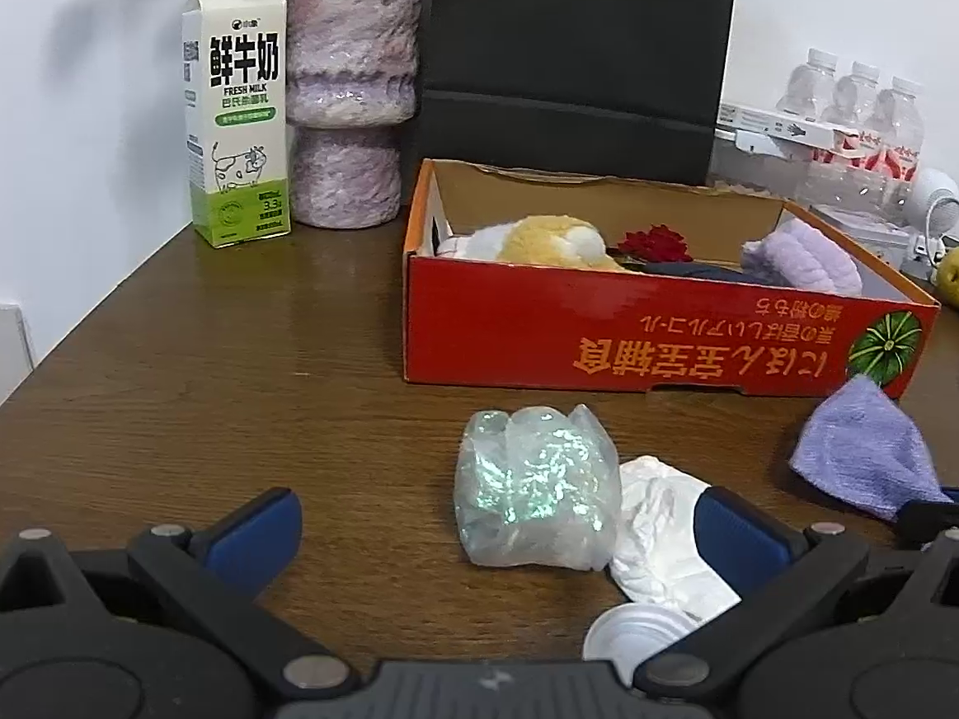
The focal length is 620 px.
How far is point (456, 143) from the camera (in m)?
0.497
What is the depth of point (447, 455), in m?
0.272
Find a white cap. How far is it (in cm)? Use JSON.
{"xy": [627, 634], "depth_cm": 17.1}
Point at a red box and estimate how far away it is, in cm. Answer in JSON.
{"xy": [481, 325], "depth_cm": 30.2}
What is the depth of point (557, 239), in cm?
30.4
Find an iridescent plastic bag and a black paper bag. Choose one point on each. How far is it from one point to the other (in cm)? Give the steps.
Iridescent plastic bag: pixel (535, 474), depth ~ 19.4 cm
Black paper bag: pixel (576, 39), depth ~ 46.3 cm
Difference across the image ~ 29.7 cm
Depth difference = 46.3 - 19.4 = 26.9 cm
Total distance = sqrt(difference across the image**2 + depth difference**2) = sqrt(29.7**2 + 26.9**2) = 40.1 cm
